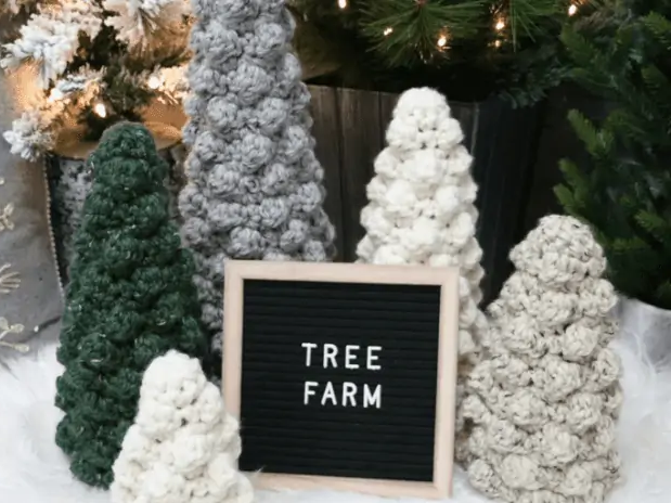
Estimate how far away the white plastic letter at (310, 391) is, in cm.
84.1
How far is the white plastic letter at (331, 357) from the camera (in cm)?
83.8
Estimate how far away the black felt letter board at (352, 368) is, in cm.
83.9
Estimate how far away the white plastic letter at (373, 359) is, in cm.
83.4
